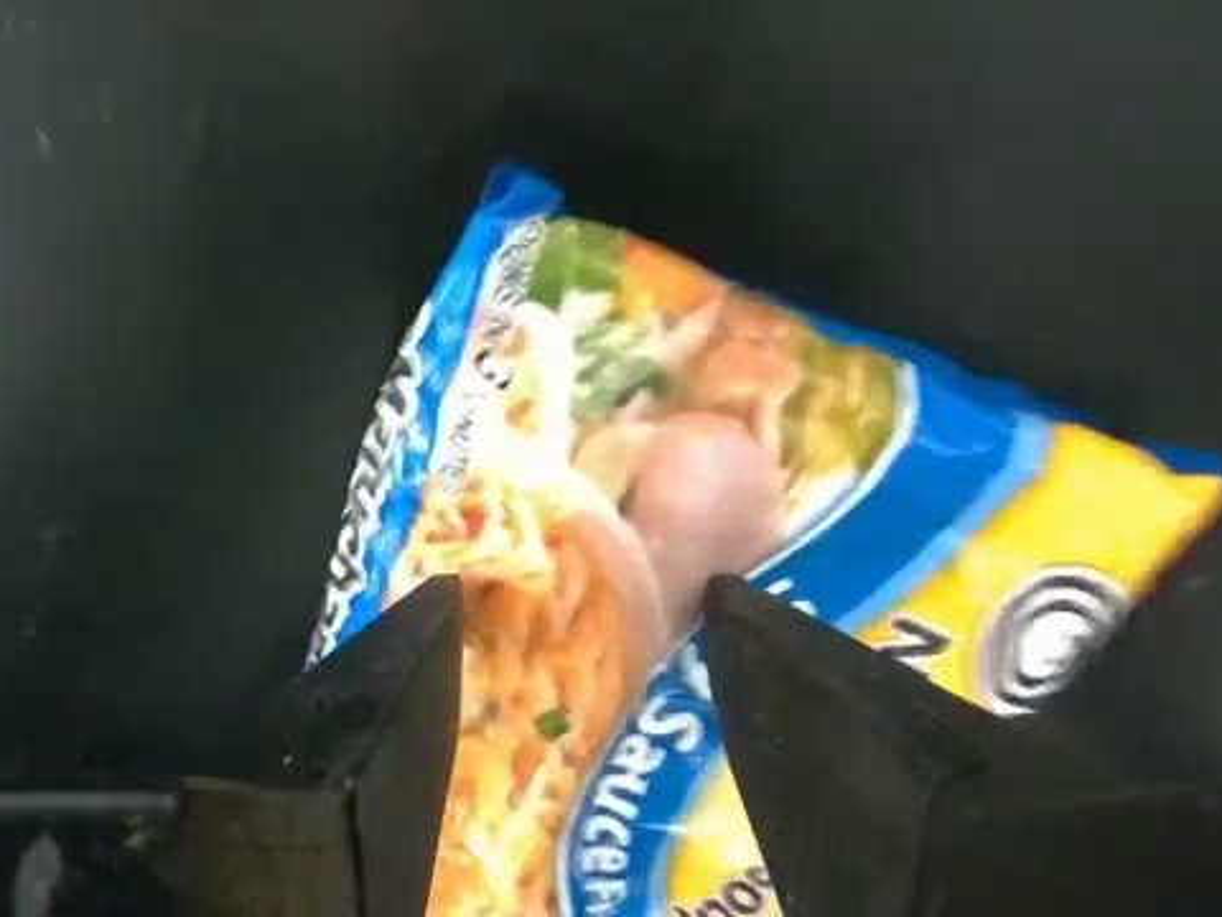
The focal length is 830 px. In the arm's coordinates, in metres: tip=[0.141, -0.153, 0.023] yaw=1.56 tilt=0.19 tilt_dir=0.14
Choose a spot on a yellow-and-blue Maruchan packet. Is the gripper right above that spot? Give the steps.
Yellow-and-blue Maruchan packet: pixel (759, 485)
Spot straight below the gripper: (587, 609)
Offset right in the picture ≈ 0.023 m
Offset up in the picture ≈ 0.016 m
Picture right, in the arm's axes = (cos(yaw), sin(yaw)) = (cos(1.56), sin(1.56)) = (0.011, 1.000)
Picture up, in the arm's axes = (-sin(yaw), cos(yaw)) = (-1.000, 0.011)
Move = offset right × picture right + offset up × picture up = 0.023 × (0.011, 1.000) + 0.016 × (-1.000, 0.011) = (-0.016, 0.023) m
New position = tip + move = (0.141, -0.153) + (-0.016, 0.023) = (0.125, -0.130) m
Length of the move = √((-0.016)² + 0.023²) = 0.028 m
Lined up (within 0.02 m)? 0.028 ≥ 0.02, so no
